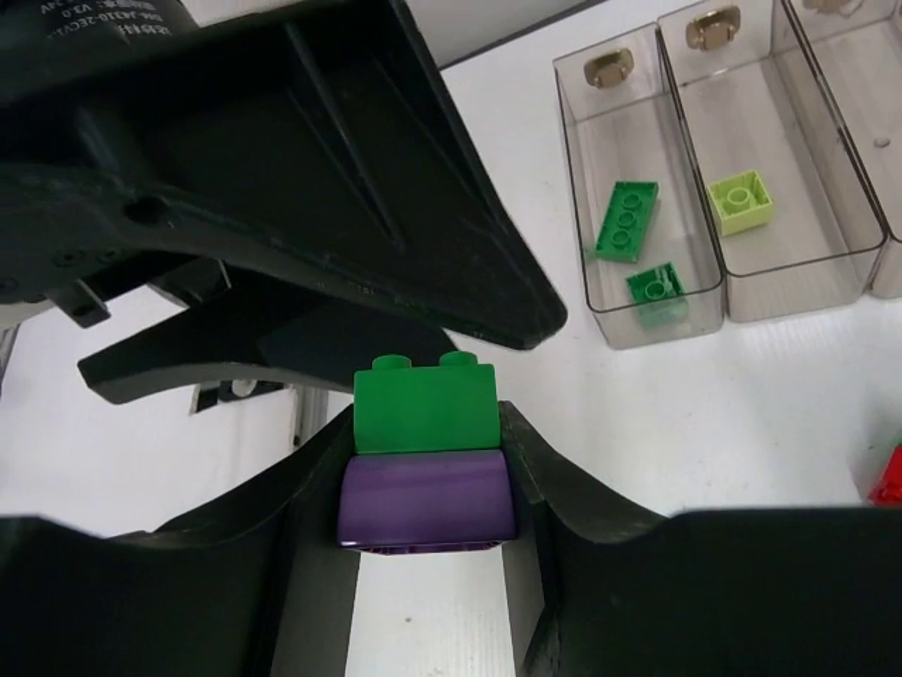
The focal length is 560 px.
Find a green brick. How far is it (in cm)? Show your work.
Pixel: (412, 409)
Endpoints: (354, 406), (496, 400)
Apparent size = √((496 − 354)² + (406 − 400)²) = 142 px
Physical size ≈ 3.1 cm
Distance = focal length × physical size / apparent size = 560 × 3.1 / 142 = 12.2 cm
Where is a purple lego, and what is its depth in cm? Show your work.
Pixel: (443, 501)
Endpoints: (423, 454), (427, 551)
Apparent size = √((427 − 423)² + (551 − 454)²) = 97 px
Physical size ≈ 1.9 cm
Distance = focal length × physical size / apparent size = 560 × 1.9 / 97 = 11.0 cm
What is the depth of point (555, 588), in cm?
5.7
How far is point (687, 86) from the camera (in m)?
0.449
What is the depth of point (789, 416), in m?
0.321
